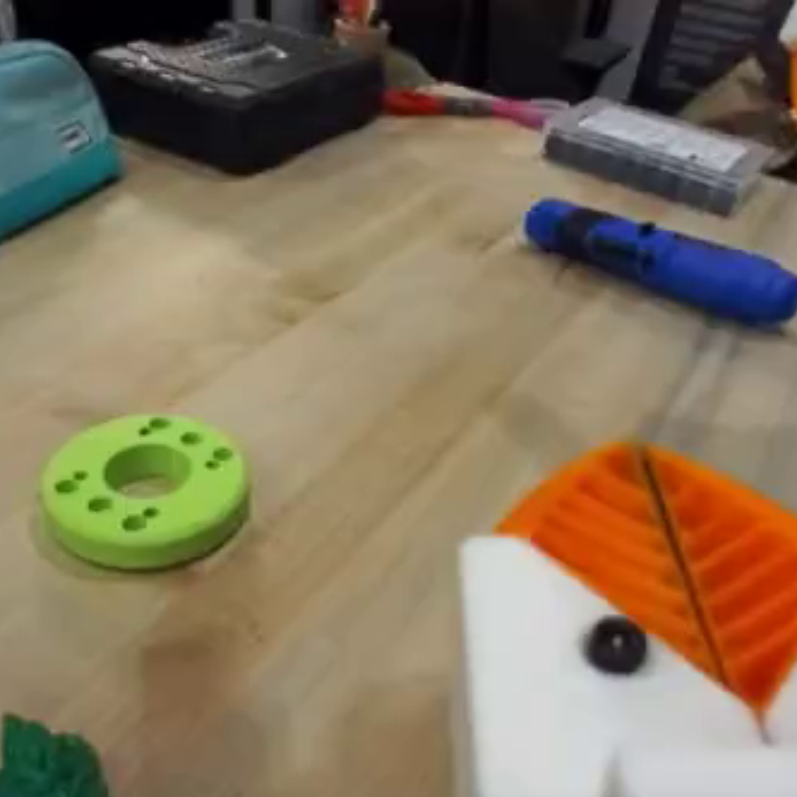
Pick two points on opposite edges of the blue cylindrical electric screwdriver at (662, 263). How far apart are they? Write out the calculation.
Actual span ≈ 4.0 cm
Opposite edges: (655, 289), (672, 234)
Span in pixels = √((672 − 655)² + (289 − 234)²) = 58 px
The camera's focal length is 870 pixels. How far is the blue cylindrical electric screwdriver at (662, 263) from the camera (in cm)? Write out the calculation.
Depth = focal length × actual span / span in pixels = 870 × 4.0 / 58 = 60.0 cm
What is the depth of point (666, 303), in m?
0.630
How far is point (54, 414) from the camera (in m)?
0.443
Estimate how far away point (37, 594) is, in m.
0.353
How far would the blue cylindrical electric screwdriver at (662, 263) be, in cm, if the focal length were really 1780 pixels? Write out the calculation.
Depth = focal length × actual span / span in pixels = 1780 × 4.0 / 58 = 122.8 cm
